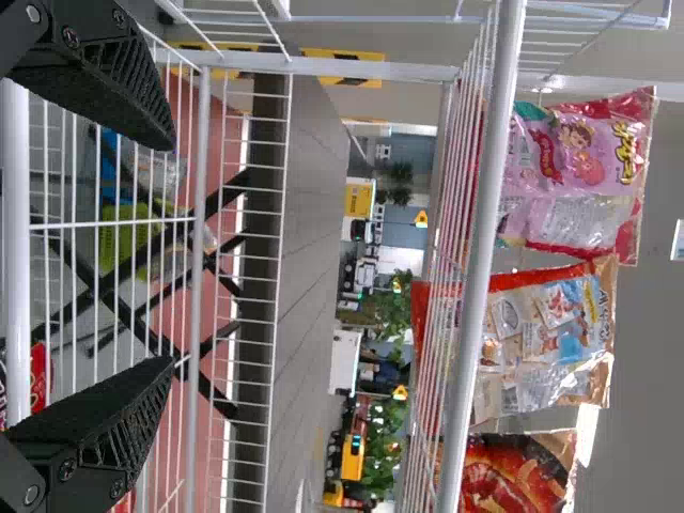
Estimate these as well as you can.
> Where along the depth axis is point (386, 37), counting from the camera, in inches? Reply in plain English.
The distance from the camera to point (386, 37) is 56 in.
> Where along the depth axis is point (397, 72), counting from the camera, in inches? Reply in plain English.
The distance from the camera to point (397, 72) is 17 in.
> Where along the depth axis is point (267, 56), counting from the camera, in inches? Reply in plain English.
The distance from the camera to point (267, 56) is 18 in.
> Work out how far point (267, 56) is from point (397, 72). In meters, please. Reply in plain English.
The real-world distance between point (267, 56) and point (397, 72) is approximately 0.14 m.
